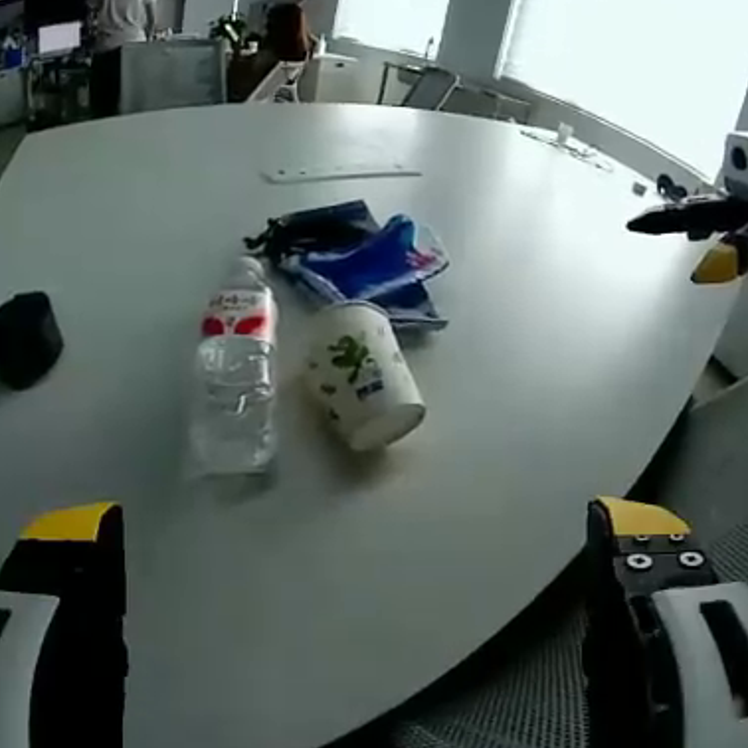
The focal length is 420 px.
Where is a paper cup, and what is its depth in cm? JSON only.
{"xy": [359, 376], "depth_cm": 24.3}
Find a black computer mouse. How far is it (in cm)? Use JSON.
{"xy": [24, 333], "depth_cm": 24.5}
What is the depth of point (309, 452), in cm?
25.7
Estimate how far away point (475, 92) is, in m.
2.380
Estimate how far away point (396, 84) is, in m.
3.016
